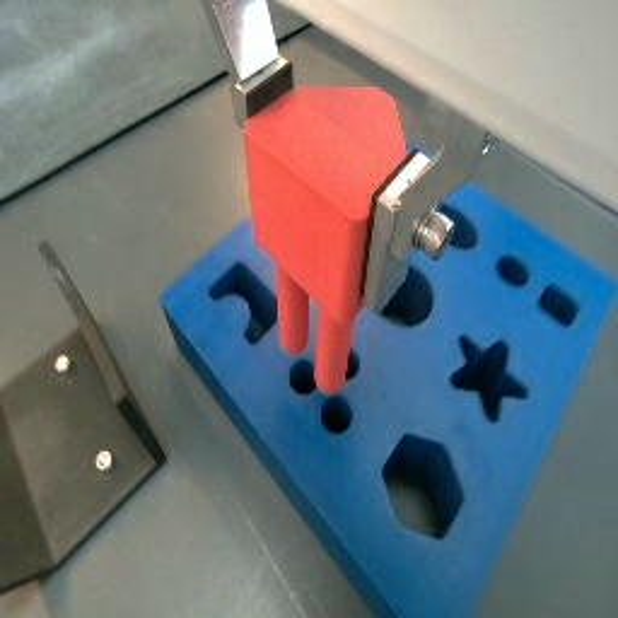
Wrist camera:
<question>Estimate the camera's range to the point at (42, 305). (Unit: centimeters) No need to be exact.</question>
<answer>32 cm</answer>
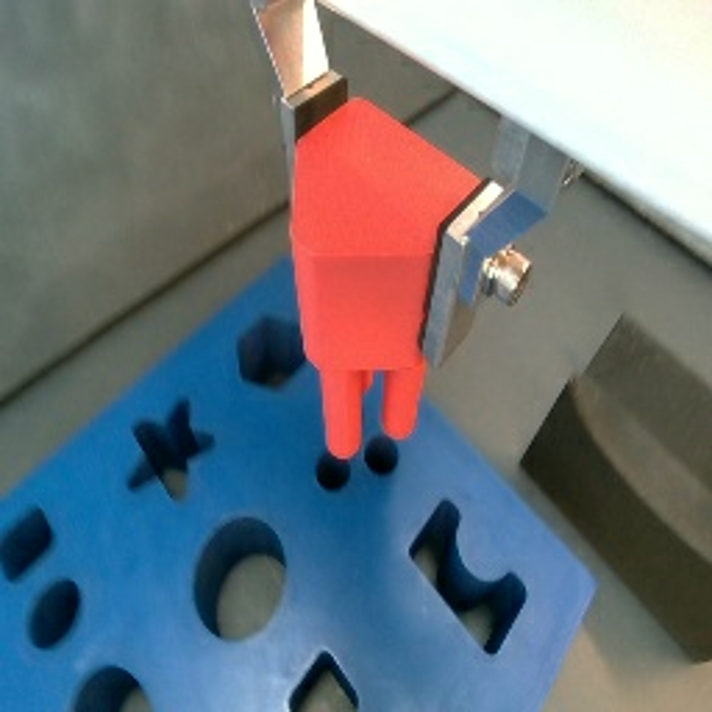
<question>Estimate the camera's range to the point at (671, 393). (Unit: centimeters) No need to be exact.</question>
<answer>28 cm</answer>
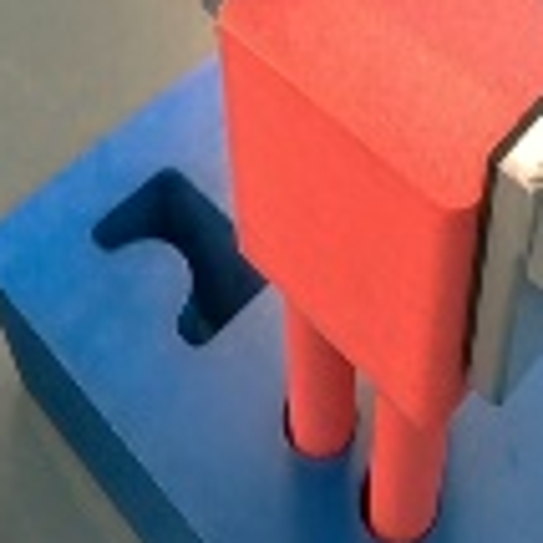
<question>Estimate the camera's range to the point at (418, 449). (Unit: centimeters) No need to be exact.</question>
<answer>16 cm</answer>
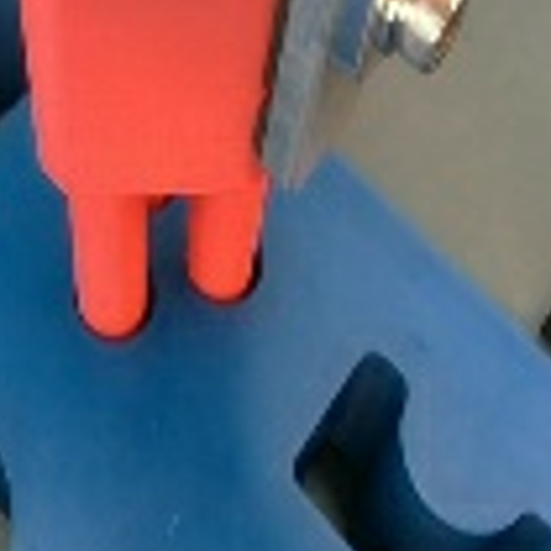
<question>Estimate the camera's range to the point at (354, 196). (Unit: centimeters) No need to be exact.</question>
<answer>21 cm</answer>
